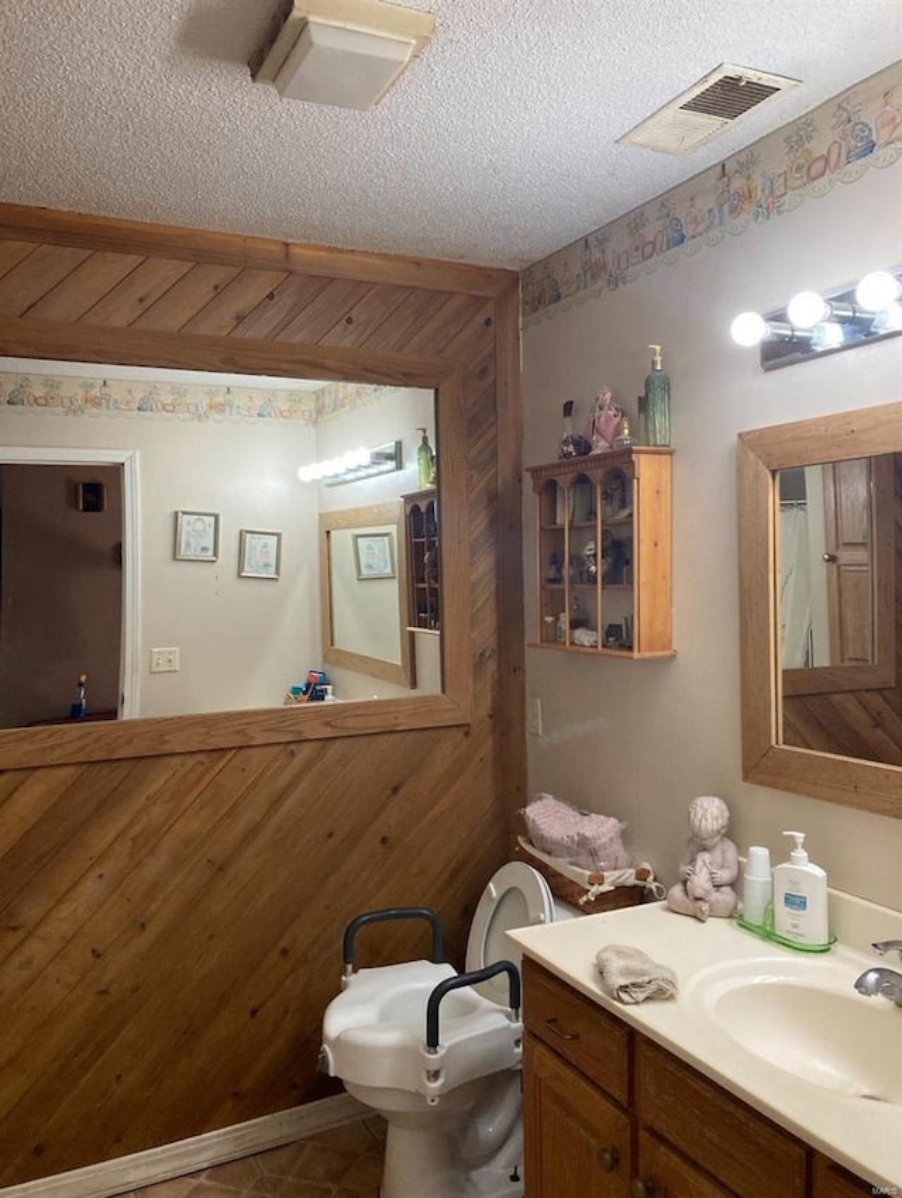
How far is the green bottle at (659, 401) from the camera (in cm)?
227.3
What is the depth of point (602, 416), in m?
2.406
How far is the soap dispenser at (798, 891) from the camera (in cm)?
182.9
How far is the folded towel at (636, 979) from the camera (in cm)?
164.9
